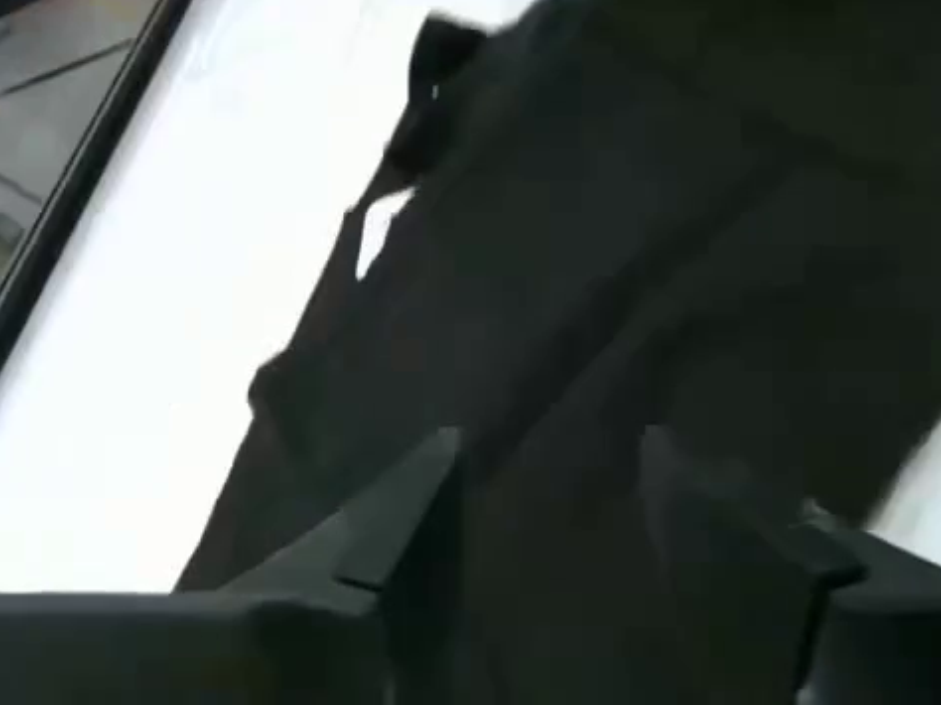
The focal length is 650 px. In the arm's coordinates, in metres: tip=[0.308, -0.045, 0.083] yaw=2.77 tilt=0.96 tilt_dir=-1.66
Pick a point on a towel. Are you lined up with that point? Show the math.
Towel: pixel (705, 288)
Going straight down, the gripper lands at: (644, 577)
Gap right in the picture ~ 0.032 m
Gap up in the picture ~ 0.086 m
Picture right, in the arm's axes = (cos(yaw), sin(yaw)) = (cos(2.77), sin(2.77)) = (-0.932, 0.363)
Picture up, in the arm's axes = (-sin(yaw), cos(yaw)) = (-0.363, -0.932)
Move = gap right * picture right + gap up * picture up = 0.032 * (-0.932, 0.363) + 0.086 * (-0.363, -0.932) = (-0.061, -0.069) m
Goal = tip + move = (0.308, -0.045) + (-0.061, -0.069) = (0.247, -0.114) m
Length of the move = sqrt((-0.061)**2 + (-0.069)**2) = 0.092 m
Lined up (within 0.02 m)? 0.092 >= 0.02, so no
